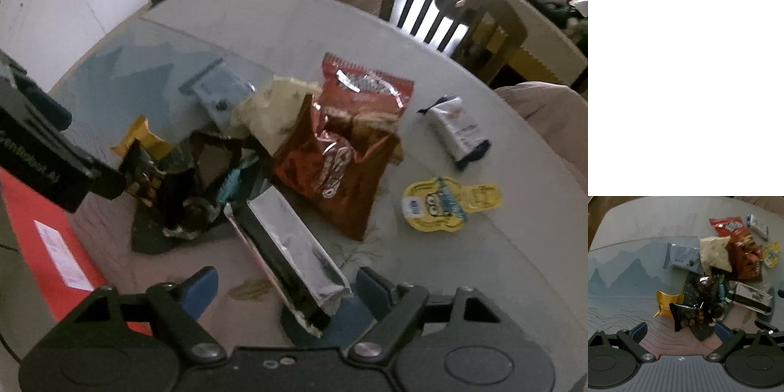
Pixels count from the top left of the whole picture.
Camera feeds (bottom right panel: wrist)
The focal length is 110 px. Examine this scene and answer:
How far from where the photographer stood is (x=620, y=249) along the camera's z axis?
0.236m

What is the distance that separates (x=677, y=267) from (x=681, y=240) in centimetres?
6.4

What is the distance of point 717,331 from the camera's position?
0.121 m

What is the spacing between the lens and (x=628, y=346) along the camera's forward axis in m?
0.066

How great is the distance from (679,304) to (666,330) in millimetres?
63

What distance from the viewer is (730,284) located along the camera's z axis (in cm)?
23.4

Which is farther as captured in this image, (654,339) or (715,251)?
(654,339)

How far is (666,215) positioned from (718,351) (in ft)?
1.009

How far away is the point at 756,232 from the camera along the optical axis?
0.238m

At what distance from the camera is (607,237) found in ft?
0.779

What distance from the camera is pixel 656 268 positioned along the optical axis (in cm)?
23.5

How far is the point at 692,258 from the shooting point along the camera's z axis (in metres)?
0.235

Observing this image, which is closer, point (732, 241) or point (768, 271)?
point (732, 241)

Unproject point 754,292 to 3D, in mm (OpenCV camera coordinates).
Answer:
(161, -4, 231)

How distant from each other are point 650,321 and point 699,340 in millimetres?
115

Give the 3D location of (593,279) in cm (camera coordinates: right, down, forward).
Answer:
(-25.3, -4.1, 23.2)
